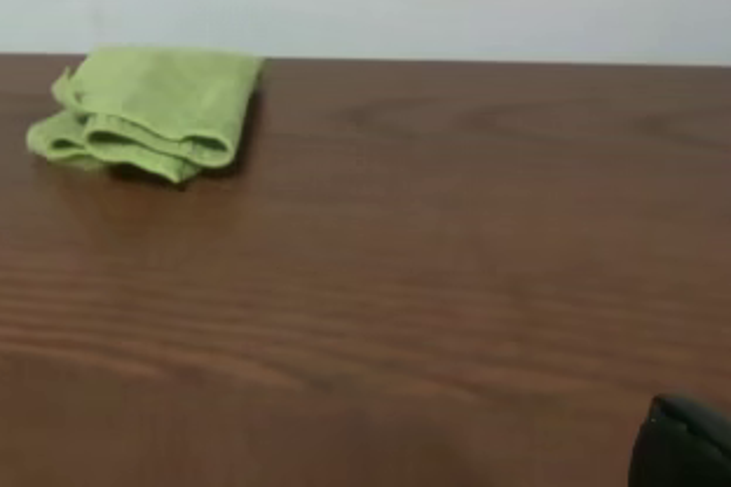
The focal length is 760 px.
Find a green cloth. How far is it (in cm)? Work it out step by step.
Pixel: (155, 101)
Endpoints: (54, 94), (241, 123)
Span in the image = √((241 − 54)² + (123 − 94)²) = 189 px
True span ≈ 12.5 cm
Distance = focal length × true span ÷ span in the image = 760 × 12.5 ÷ 189 = 50.3 cm
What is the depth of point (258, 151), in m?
0.503
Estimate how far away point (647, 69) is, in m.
0.583
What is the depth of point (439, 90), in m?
0.568
